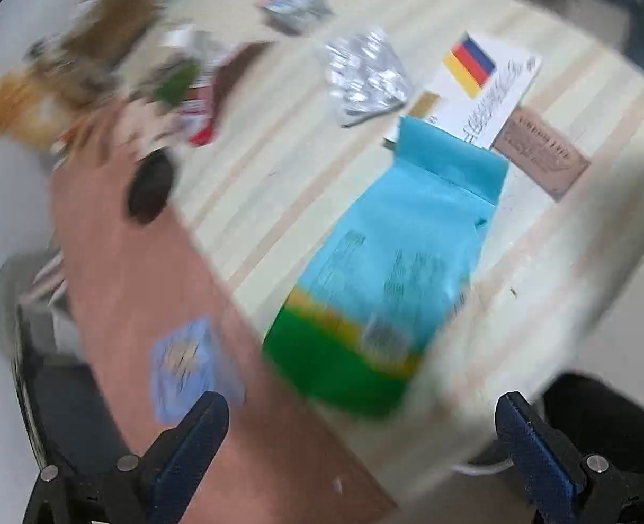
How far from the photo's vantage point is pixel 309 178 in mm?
264

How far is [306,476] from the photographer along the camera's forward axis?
8.45 inches

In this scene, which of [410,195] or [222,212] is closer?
[410,195]

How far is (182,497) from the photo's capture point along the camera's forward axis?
0.207 ft

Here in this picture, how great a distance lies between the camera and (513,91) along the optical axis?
0.209m

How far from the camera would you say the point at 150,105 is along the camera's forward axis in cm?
43.0

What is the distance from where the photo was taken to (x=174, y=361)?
11.41 inches

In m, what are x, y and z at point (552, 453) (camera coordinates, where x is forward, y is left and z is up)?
(0.058, -0.059, -0.048)

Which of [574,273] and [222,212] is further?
[222,212]

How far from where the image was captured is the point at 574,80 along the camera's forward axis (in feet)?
0.615

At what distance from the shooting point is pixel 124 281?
353 millimetres

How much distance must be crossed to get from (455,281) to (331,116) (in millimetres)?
177

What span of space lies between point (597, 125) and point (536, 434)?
25.2 cm

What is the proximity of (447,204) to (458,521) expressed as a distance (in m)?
0.897

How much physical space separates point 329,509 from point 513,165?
0.299 metres

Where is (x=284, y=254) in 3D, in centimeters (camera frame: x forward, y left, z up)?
(25.8, 3.0, 0.6)

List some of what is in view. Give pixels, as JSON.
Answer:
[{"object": "blue-and-green pouch", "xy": [390, 279]}]

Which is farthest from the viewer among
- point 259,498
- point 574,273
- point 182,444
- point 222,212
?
point 222,212
